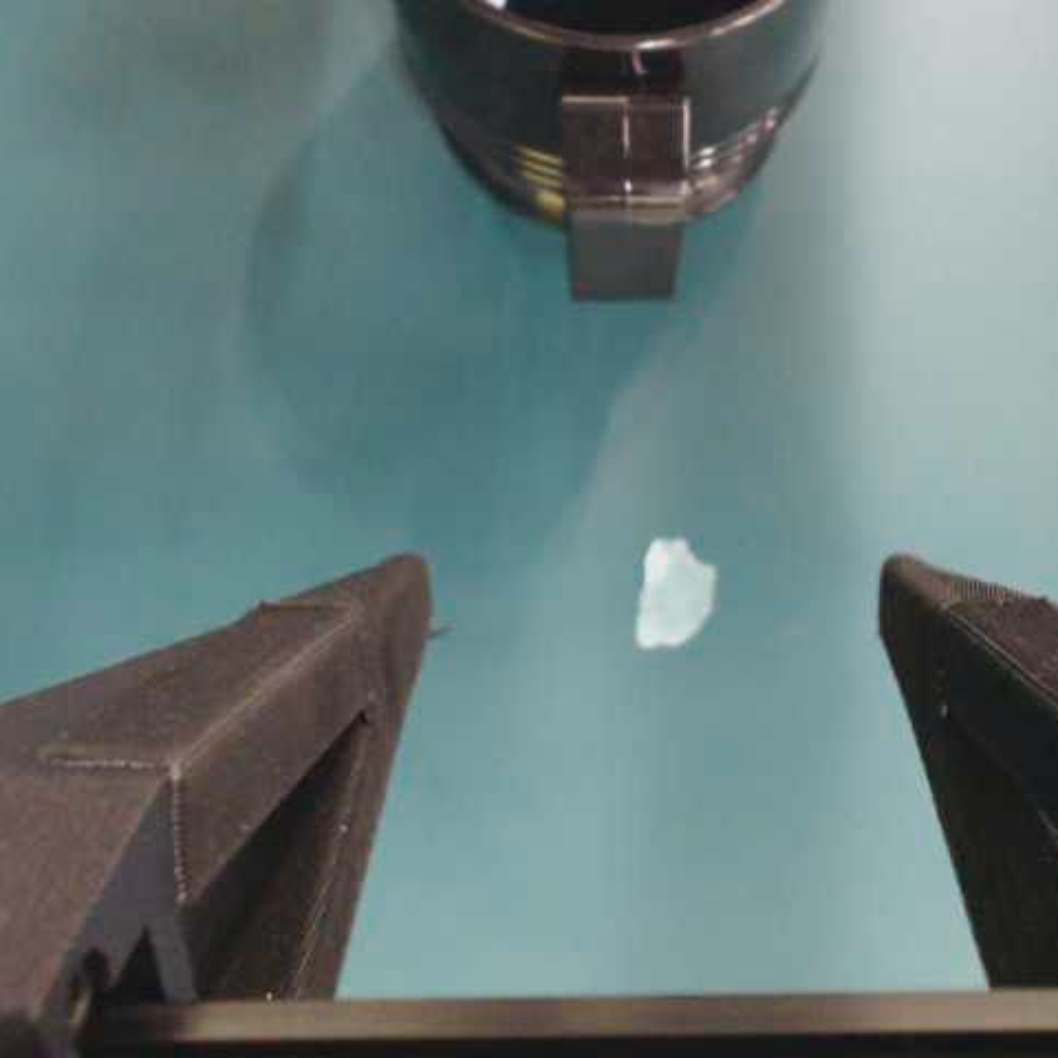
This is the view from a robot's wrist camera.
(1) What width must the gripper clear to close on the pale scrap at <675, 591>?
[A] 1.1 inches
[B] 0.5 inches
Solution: B
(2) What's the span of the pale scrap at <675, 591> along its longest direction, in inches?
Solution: 0.7 inches
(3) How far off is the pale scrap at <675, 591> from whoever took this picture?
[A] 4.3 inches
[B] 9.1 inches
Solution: B
